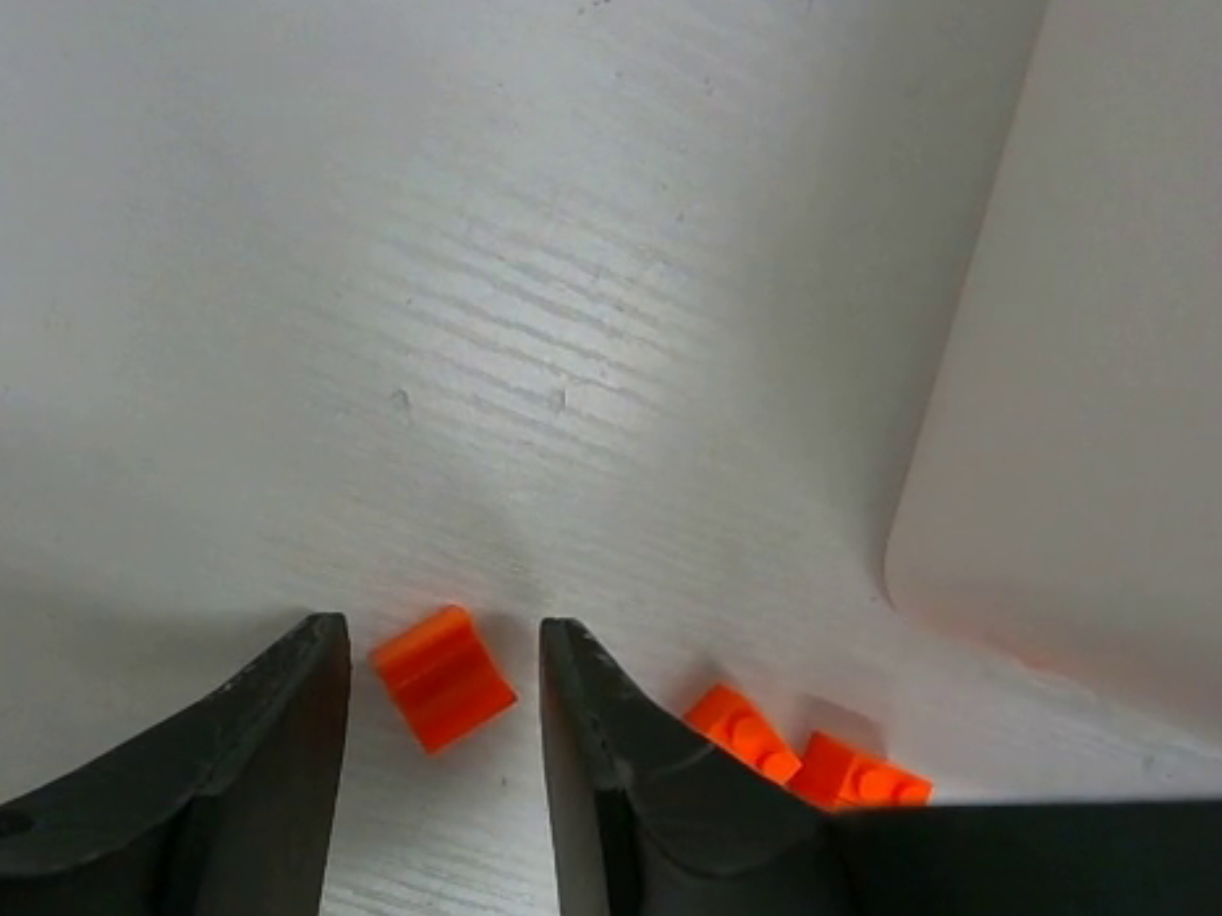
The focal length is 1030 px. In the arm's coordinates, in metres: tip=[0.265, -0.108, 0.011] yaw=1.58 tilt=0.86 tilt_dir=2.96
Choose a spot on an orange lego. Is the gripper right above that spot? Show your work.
Orange lego: pixel (443, 681)
Spot straight below the gripper: (454, 636)
Gap right in the image ≈ -0.002 m
Gap up in the image ≈ -0.007 m
Image right, in the arm's axes = (cos(yaw), sin(yaw)) = (cos(1.58), sin(1.58)) = (-0.009, 1.000)
Image up, in the arm's axes = (-sin(yaw), cos(yaw)) = (-1.000, -0.009)
Move = gap right × image right + gap up × image up = -0.002 × (-0.009, 1.000) + (-0.007) × (-1.000, -0.009) = (0.007, -0.002) m
Goal = tip + move = (0.265, -0.108) + (0.007, -0.002) = (0.272, -0.110) m
Distance to move = √(0.007² + (-0.002)²) = 0.007 m
Lined up (within 0.02 m)? 0.007 < 0.02, so yes
